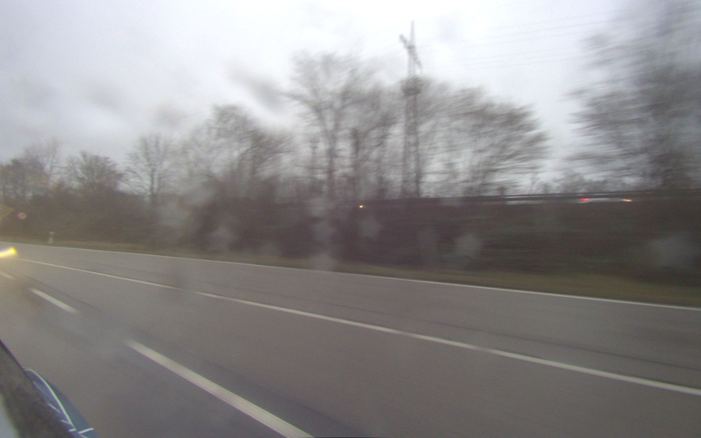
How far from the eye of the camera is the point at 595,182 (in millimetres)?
18118

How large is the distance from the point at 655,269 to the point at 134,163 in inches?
2082

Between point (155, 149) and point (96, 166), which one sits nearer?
point (155, 149)

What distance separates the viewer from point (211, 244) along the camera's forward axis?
23828 millimetres

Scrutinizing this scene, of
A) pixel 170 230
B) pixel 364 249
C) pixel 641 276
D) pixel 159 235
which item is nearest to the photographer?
pixel 641 276

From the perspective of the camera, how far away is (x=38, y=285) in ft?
29.3

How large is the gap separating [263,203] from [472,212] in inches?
503

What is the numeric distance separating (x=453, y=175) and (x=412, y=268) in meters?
18.3

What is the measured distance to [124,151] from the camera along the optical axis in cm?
4546

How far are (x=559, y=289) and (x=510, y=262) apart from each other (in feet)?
17.1

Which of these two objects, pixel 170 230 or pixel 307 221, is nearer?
pixel 307 221

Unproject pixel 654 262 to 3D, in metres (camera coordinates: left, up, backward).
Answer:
(-9.37, -1.32, -11.03)

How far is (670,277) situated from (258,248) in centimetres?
1839

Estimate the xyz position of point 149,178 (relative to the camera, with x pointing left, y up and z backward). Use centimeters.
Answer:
(2592, 506, -4832)

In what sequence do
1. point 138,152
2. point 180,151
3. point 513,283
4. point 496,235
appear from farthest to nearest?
point 138,152 → point 180,151 → point 496,235 → point 513,283

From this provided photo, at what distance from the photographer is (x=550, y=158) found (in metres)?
29.0

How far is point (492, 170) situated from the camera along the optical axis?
94.9 ft

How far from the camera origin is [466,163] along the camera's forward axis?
31.6 m

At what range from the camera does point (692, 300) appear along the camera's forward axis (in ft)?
20.7

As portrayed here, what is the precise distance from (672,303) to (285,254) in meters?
15.5

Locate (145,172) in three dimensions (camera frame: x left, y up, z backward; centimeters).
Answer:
(2628, 572, -4786)

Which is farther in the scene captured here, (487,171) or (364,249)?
(487,171)

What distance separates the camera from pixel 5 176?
215ft
